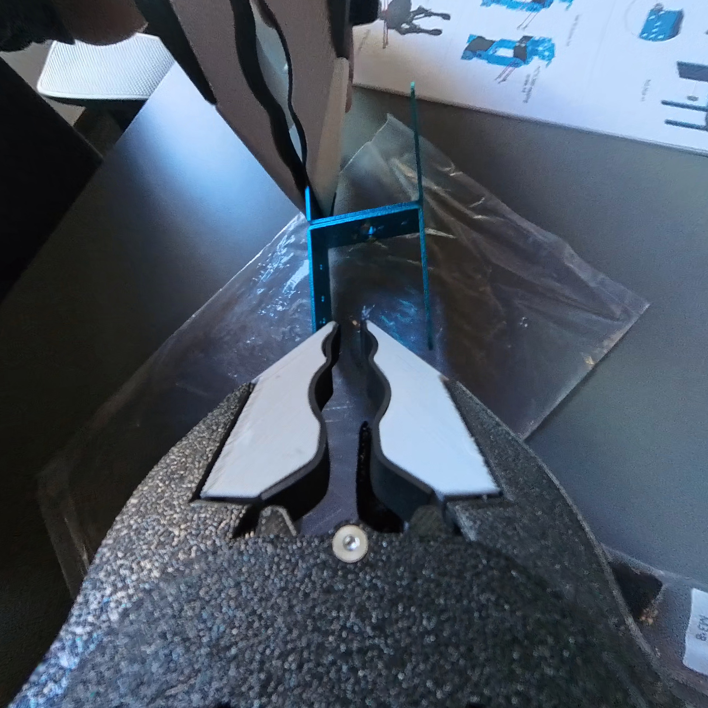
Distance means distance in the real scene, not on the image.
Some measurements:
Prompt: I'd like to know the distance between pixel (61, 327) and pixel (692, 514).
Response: 35.3 centimeters

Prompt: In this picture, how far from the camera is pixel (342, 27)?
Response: 11.2 centimeters

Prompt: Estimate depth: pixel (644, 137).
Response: 16.4 centimeters

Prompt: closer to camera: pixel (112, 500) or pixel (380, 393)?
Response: pixel (380, 393)

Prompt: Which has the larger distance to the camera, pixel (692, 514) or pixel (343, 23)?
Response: pixel (692, 514)

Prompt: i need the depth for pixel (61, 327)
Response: 18.7 centimeters

